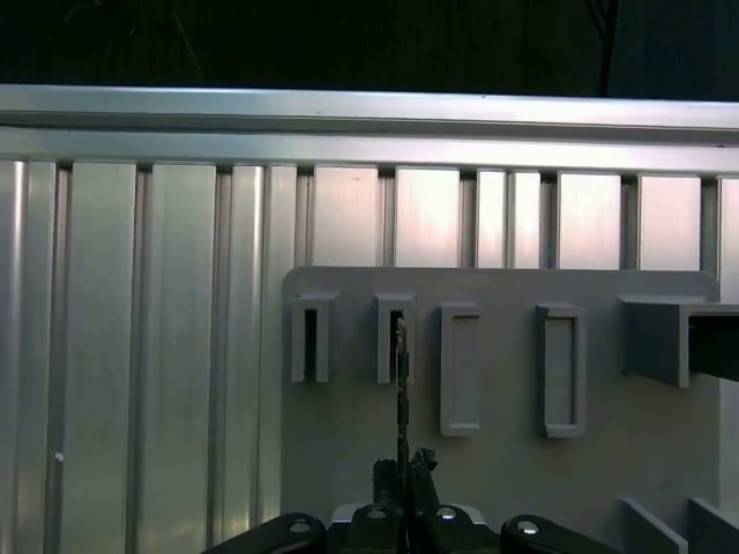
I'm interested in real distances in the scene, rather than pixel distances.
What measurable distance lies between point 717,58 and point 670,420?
1196 mm

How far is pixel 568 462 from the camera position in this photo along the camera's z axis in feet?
0.700

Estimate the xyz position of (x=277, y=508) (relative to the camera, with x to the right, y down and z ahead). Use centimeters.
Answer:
(-4.3, 10.8, 21.9)

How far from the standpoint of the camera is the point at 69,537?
21.9cm

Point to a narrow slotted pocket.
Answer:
(390, 334)

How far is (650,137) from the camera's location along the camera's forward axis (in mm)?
222

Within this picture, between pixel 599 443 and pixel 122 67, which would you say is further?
pixel 122 67

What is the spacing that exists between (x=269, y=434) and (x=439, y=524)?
0.126 metres

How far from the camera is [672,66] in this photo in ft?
3.377

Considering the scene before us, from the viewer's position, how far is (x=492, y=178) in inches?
8.69

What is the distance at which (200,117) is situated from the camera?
8.67 inches

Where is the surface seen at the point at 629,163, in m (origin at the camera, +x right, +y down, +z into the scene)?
(0.128, -0.059, 0.221)

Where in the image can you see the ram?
[401,392]

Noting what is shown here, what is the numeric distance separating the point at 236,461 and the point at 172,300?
0.083m

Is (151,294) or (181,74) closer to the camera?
(151,294)

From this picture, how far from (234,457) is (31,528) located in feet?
0.344

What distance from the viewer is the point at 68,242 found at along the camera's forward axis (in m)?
0.220

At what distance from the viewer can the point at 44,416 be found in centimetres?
21.9

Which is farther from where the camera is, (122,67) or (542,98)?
(122,67)

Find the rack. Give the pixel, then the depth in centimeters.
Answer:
(498, 473), 21.4 centimeters
